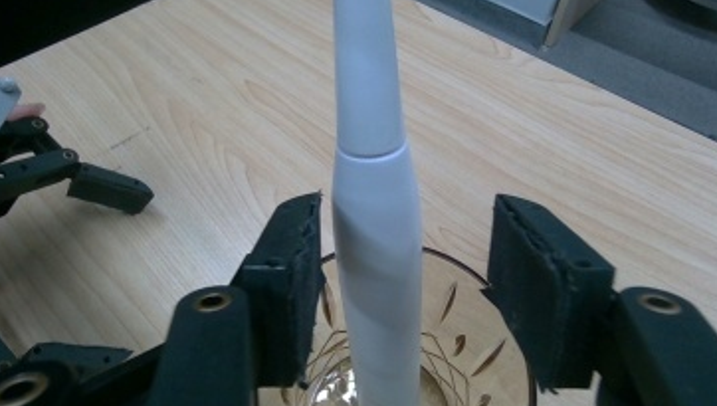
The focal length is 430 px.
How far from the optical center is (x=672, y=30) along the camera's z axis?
52.17 inches

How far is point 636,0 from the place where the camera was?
1.422 metres

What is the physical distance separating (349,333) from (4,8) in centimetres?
139.4

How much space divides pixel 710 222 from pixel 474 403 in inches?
8.10

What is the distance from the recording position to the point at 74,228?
0.846 ft

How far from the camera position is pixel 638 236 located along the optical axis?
0.826 feet

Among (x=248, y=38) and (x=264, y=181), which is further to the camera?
(x=248, y=38)

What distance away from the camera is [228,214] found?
0.261m

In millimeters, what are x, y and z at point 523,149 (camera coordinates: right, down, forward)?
(114, -37, 292)

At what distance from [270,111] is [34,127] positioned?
13.9cm

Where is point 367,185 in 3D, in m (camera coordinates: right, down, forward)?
(0.002, -0.004, 0.092)

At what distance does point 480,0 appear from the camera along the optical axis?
1340 millimetres

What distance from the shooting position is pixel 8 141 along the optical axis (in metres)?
0.217

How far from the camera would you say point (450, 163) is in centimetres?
28.6

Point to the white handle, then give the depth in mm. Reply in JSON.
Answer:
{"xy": [371, 90], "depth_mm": 76}

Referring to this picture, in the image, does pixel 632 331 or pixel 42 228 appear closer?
pixel 632 331

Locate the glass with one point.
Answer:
[490, 365]

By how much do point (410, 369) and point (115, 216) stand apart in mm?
209
